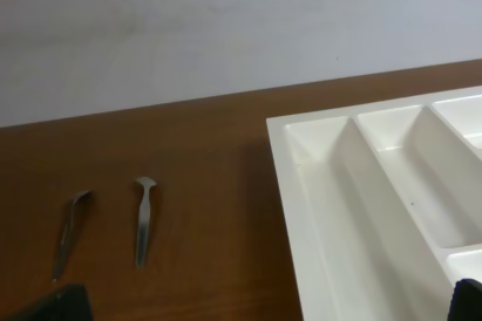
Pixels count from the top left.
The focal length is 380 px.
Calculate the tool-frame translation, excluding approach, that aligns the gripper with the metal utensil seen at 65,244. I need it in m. Move 0.199 m to the left and 0.152 m down.
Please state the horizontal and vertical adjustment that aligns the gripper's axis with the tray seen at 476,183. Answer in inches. To center the tray seen at 476,183 on the tool axis, the gripper moves 7.1 in to the right and 3.5 in down.
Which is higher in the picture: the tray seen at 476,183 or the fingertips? In the picture, the tray seen at 476,183 appears higher than the fingertips.
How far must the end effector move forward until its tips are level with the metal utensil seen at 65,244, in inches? 8.7 in.
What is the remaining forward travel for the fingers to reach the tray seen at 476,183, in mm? Something like 225 mm.
